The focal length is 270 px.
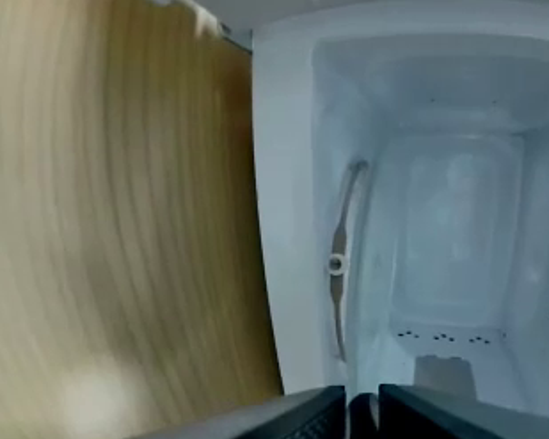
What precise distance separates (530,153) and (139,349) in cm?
36.2

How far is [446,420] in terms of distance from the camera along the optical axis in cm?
5.5

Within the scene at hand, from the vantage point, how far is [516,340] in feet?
0.696

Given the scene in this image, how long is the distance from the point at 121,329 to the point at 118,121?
0.228ft

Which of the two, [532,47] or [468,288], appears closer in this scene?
[532,47]

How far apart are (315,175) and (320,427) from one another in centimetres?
9.7

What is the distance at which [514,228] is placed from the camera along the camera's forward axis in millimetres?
242

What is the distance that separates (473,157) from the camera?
26.2 cm

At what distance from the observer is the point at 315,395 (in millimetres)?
88

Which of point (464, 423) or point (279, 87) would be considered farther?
point (279, 87)

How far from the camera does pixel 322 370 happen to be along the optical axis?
0.125m

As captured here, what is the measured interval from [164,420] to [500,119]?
1.118 ft

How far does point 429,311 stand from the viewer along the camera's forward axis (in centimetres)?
31.3

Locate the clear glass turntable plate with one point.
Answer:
(345,263)

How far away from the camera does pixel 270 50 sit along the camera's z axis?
0.107 meters

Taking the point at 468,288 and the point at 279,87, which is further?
the point at 468,288

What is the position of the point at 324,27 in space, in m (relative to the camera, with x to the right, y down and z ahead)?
(0.014, -0.073, 0.092)

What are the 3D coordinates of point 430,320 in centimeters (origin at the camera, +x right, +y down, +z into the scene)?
(21.4, 14.1, 31.3)
